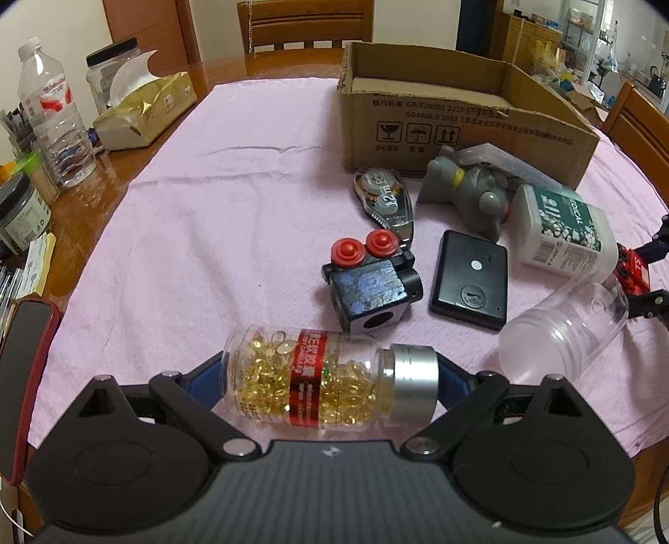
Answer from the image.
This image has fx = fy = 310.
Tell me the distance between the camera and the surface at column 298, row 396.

~4.4 inches.

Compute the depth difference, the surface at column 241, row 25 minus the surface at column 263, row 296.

~17.2 inches.

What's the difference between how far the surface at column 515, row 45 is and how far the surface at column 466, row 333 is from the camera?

~82.9 inches.

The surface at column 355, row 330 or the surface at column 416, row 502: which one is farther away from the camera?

The surface at column 355, row 330.

